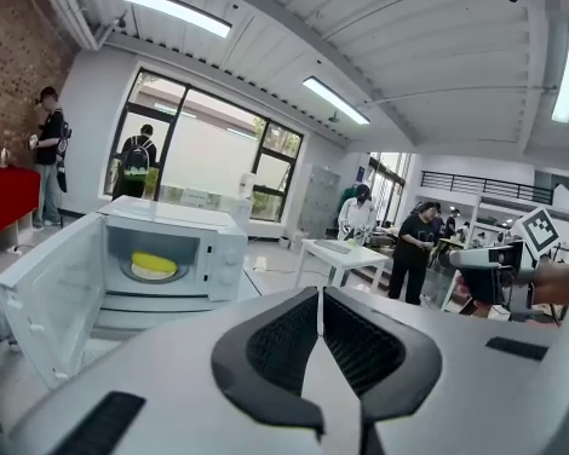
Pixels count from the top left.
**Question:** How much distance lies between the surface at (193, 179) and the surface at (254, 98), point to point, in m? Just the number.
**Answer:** 1.89

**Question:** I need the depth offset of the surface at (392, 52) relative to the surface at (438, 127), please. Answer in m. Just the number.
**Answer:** -0.95

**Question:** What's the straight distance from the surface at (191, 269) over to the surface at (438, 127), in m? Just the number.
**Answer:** 3.70

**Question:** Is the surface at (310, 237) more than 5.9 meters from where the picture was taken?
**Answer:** no

